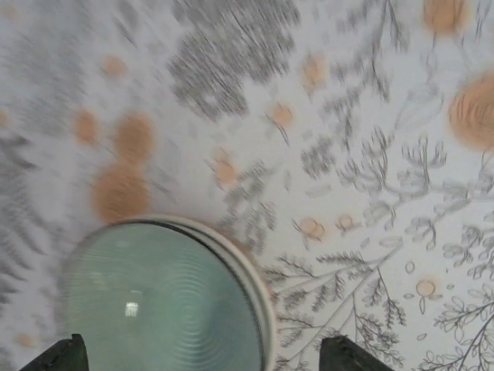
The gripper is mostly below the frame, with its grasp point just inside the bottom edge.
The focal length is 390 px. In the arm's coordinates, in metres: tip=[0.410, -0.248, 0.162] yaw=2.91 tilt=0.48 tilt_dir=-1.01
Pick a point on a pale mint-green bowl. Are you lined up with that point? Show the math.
Pale mint-green bowl: at (160, 309)
Going straight down, the gripper lands at: (289, 247)
Gap right in the image ≈ -0.067 m
Gap up in the image ≈ -0.032 m
Image right, in the arm's axes = (cos(yaw), sin(yaw)) = (cos(2.91), sin(2.91)) = (-0.973, 0.230)
Image up, in the arm's axes = (-sin(yaw), cos(yaw)) = (-0.230, -0.973)
Move = gap right · image right + gap up · image up = -0.067 · (-0.973, 0.230) + (-0.032) · (-0.230, -0.973) = (0.073, 0.016) m
Target = tip + move = (0.410, -0.248) + (0.073, 0.016) = (0.483, -0.232) m
Length of the move = √(0.073² + 0.016²) = 0.075 m
Lined up (within 0.02 m)? 0.075 ≥ 0.02, so no
